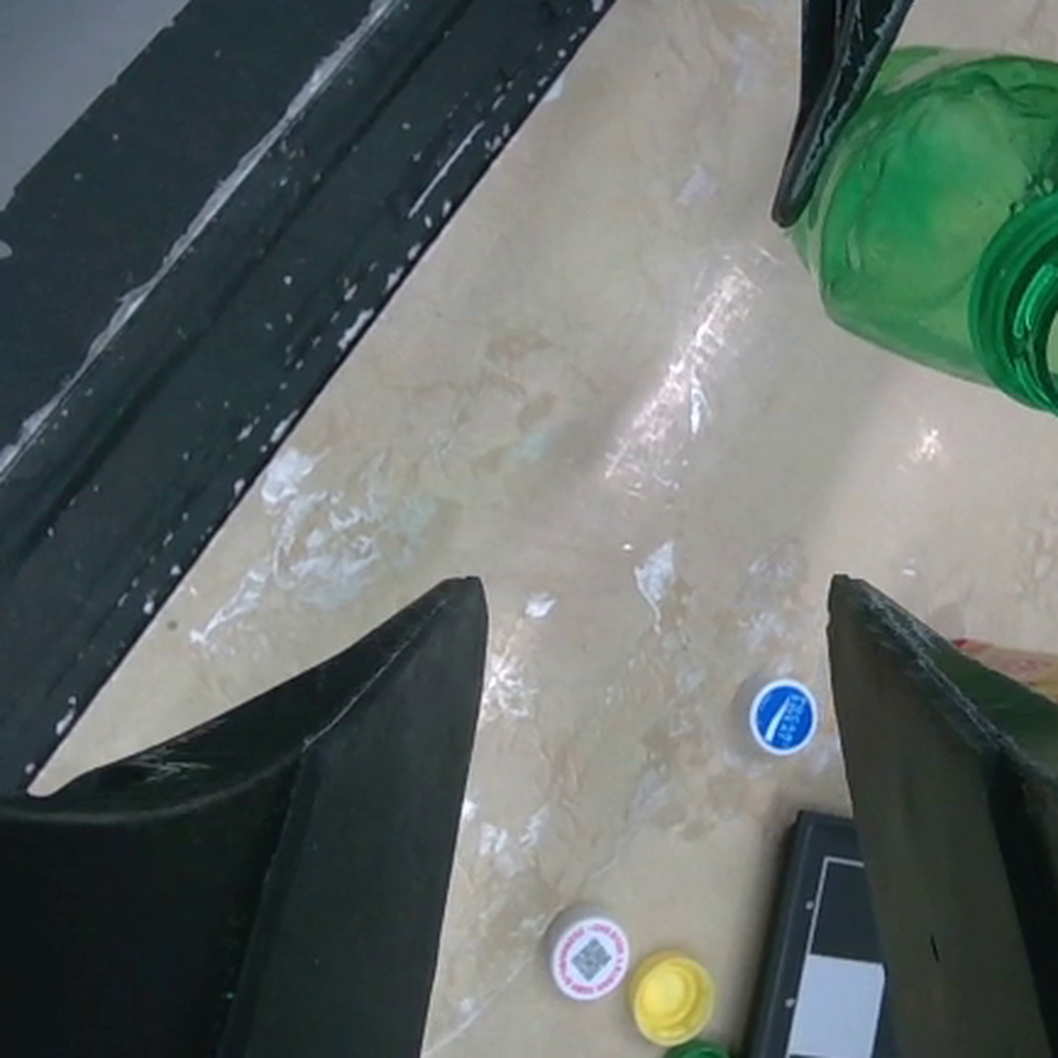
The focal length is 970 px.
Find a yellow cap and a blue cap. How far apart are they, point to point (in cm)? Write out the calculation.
Yellow cap: at (670, 985), depth ≈ 35.6 cm
Blue cap: at (783, 714), depth ≈ 37.2 cm
Gap across the image ≈ 10.7 cm
Depth gap = 37.2 - 35.6 = 1.6 cm
Straight-line distance = sqrt(gap across the image^2 + depth gap^2) = sqrt(10.7^2 + 1.6^2) = 10.8 cm
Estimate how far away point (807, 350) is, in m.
0.407
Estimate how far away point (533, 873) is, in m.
0.348
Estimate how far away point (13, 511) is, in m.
0.299
